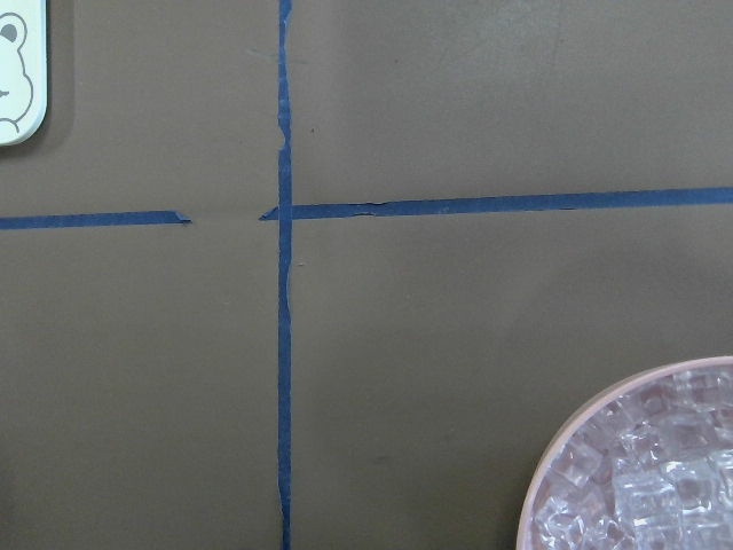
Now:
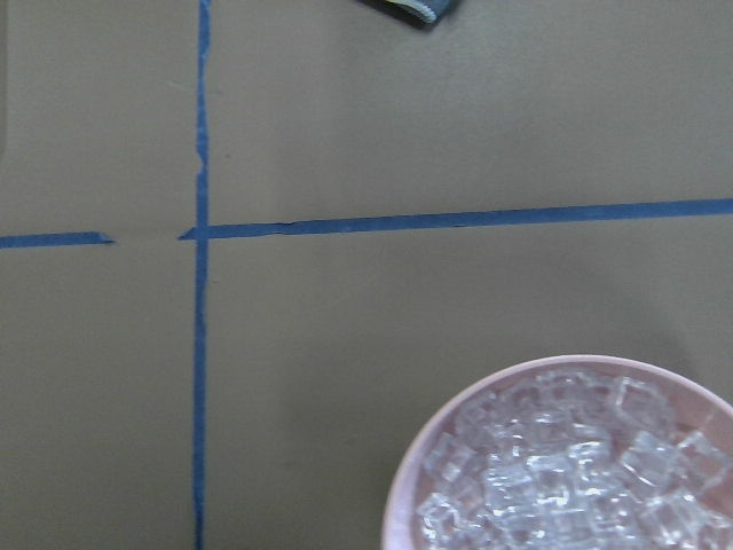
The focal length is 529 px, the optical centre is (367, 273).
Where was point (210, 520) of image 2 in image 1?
[295, 514]
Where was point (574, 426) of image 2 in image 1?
[715, 431]
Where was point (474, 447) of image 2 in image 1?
[599, 449]
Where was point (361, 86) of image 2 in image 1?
[461, 54]
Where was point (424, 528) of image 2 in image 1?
[542, 535]
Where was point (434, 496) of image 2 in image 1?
[551, 500]
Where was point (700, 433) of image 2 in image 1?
out of view
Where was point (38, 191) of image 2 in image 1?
[109, 168]
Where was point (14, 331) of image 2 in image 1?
[86, 315]
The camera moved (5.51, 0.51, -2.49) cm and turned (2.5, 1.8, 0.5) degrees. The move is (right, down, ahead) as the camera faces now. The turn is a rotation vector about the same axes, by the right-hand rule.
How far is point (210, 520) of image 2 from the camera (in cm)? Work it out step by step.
In image 1: (295, 514)
Lens distortion: small
With the camera's turn undone = (295, 514) rotated by (-2.5, -1.8, -0.5) degrees = (279, 544)
Disparity in x = 279 - 210 = 69 px
Pixels from centre = 279 - 367 = -88 px
Depth = (focal length * move right - pixels from centre * move ahead) / disparity = (529 * 5.51 - (-88) * (-2.49)) / 69 = (2914.79 - 219.12) / 69 = 2695.67 / 69 = 39.1 cm
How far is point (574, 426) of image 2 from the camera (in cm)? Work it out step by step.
In image 1: (715, 431)
Lens distortion: small
With the camera's turn undone = (715, 431) rotated by (-2.5, -1.8, -0.5) degrees = (698, 450)
Disparity in x = 698 - 574 = 124 px
Pixels from centre = 698 - 367 = 331 px
Depth = (focal length * move right - pixels from centre * move ahead) / disparity = (529 * 5.51 - 331 * (-2.49)) / 124 = (2914.79 - (-824.19)) / 124 = 3738.98 / 124 = 30.2 cm
